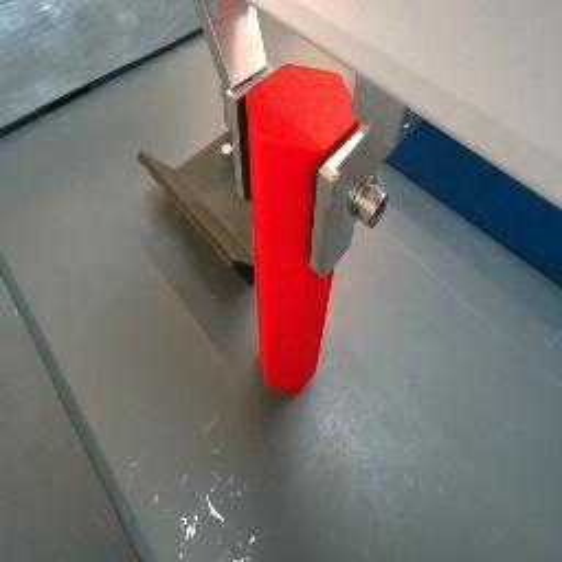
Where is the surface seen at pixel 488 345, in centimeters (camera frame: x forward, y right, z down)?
(24.7, 15.5, 3.5)

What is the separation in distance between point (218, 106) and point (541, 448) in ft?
1.164

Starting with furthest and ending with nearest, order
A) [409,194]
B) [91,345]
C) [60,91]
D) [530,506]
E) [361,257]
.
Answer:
[60,91]
[409,194]
[361,257]
[91,345]
[530,506]

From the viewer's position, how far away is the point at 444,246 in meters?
0.287

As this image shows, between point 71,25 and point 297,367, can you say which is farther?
point 71,25

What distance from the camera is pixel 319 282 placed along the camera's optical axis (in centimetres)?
16.2

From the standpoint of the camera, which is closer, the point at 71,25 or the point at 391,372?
the point at 391,372

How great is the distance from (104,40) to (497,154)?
1.428 ft

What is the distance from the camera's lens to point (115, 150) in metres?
0.335

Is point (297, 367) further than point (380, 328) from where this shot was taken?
No

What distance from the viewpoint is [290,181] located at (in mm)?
126

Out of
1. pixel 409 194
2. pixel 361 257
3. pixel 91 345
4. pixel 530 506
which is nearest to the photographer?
pixel 530 506

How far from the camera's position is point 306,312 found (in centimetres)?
17.3

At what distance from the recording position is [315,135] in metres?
0.120

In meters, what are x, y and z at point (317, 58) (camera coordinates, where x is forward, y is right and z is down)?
(0.419, 0.052, -0.205)

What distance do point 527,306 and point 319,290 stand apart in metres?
0.198

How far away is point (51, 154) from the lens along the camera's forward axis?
33.1cm

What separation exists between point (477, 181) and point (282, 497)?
0.240 m

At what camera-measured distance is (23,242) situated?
0.282 meters

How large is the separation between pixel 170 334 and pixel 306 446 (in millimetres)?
112

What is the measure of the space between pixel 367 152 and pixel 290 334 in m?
0.098

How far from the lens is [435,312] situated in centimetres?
25.8

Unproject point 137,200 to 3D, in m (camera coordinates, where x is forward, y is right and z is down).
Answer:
(0.305, -0.123, -0.054)
